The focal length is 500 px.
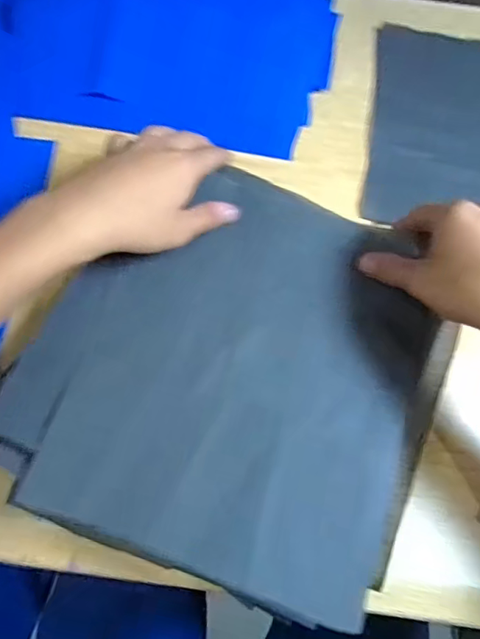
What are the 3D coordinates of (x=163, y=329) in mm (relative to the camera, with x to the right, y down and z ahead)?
(-51, 7, 327)

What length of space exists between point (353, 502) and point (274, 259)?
0.165 meters

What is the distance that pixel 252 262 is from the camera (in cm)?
34.9

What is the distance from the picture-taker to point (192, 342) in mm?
327

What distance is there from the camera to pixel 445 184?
0.450 m

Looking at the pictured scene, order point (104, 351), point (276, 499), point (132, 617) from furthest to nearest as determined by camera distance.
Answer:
point (132, 617)
point (104, 351)
point (276, 499)

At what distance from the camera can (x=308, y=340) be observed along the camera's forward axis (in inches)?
12.99

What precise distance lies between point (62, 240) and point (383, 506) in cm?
24.1

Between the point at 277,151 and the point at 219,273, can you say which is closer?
the point at 219,273

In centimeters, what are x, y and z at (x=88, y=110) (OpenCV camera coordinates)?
(-14.1, -19.5, 46.4)

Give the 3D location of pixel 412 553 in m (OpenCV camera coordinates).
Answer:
(0.109, 0.148, 0.318)

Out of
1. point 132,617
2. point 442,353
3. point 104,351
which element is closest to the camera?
point 104,351

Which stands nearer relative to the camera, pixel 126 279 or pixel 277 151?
pixel 126 279

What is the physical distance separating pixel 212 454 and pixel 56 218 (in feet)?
0.542

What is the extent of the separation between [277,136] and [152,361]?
253 mm

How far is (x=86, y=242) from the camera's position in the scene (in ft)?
0.948

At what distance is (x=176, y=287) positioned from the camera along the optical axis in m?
0.338

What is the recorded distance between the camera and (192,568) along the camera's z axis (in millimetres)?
276

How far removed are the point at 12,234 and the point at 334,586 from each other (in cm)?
26.1

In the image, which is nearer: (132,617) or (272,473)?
(272,473)

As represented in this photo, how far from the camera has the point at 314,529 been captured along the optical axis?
0.934ft

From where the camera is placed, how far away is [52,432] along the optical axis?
29.8cm

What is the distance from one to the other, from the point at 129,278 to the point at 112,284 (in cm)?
1.2
